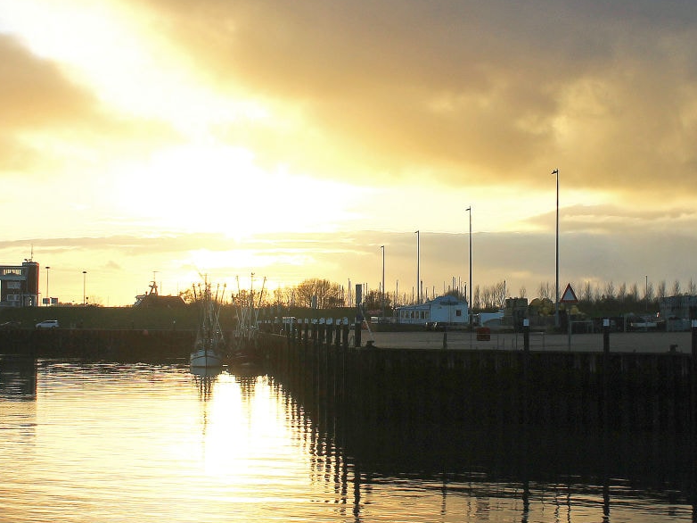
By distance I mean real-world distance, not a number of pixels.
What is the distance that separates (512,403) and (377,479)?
11.2 meters

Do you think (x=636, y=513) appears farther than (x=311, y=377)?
No

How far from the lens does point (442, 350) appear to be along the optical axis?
139 feet

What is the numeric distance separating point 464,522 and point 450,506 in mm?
1980

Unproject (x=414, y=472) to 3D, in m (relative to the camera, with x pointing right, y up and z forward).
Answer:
(1.95, -6.27, 30.30)

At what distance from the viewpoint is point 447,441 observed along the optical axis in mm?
36500

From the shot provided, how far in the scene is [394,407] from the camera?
42783 mm

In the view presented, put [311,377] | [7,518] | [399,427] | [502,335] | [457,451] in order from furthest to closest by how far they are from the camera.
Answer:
[502,335]
[311,377]
[399,427]
[457,451]
[7,518]

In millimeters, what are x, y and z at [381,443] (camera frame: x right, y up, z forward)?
(1179, -6569, 36923)

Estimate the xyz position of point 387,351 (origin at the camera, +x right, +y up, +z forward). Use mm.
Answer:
(1668, -3856, 43887)

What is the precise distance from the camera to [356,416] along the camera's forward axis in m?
44.1

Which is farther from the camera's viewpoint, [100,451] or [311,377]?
[311,377]

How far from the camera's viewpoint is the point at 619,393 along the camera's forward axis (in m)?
36.8

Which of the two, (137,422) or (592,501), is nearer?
(592,501)

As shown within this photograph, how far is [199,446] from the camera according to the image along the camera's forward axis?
36.7 meters

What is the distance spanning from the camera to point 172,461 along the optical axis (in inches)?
1291

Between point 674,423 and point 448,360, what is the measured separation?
9.68 meters

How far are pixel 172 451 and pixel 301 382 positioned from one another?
94.3ft

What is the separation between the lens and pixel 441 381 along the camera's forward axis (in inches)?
1628

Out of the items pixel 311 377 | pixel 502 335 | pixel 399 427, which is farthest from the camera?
pixel 502 335

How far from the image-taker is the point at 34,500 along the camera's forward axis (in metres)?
26.0

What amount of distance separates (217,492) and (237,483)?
6.02 ft

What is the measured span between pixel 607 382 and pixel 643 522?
1432 cm
